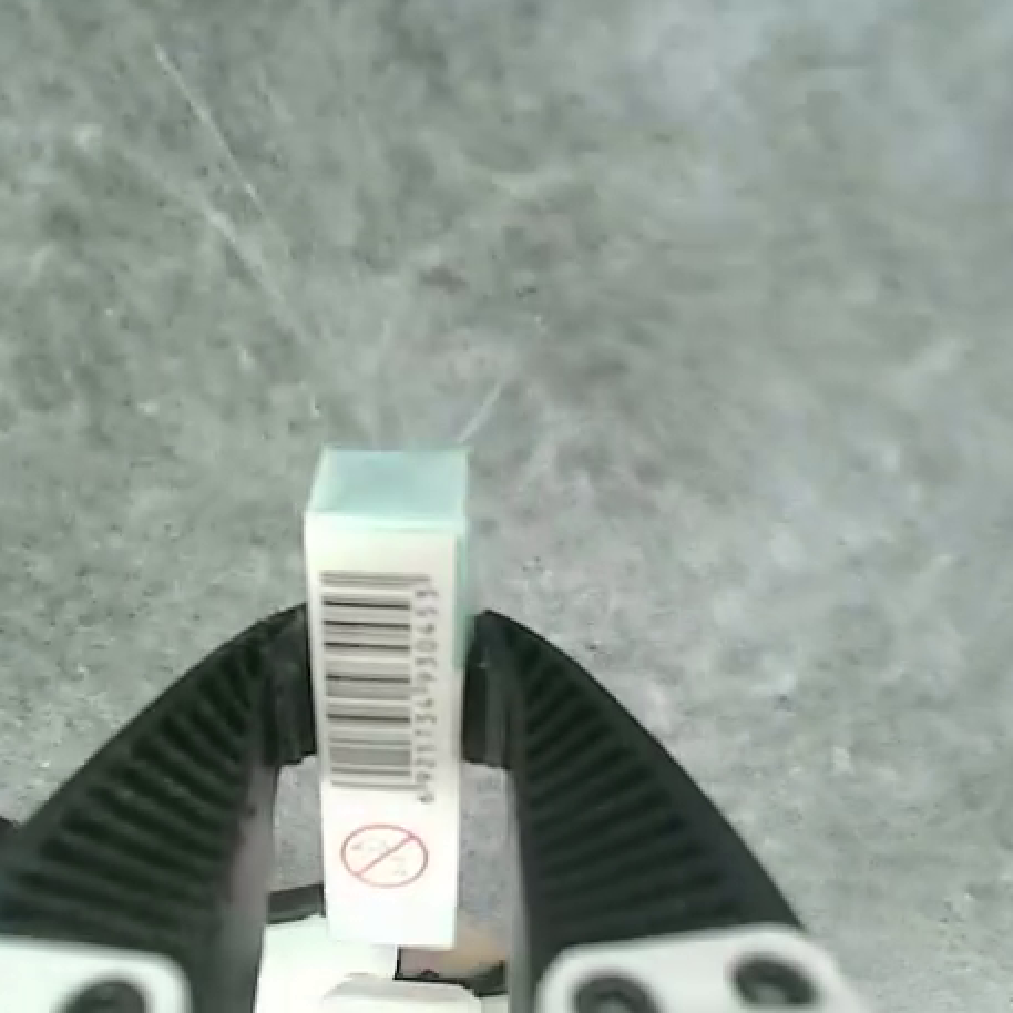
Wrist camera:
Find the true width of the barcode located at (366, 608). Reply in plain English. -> The physical width of the barcode located at (366, 608) comes out to 1.1 centimetres.
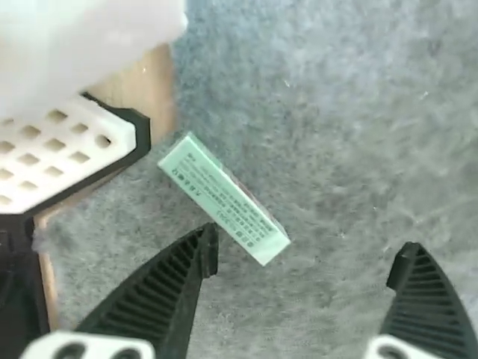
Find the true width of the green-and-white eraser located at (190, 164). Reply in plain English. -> The physical width of the green-and-white eraser located at (190, 164) comes out to 1.7 centimetres.
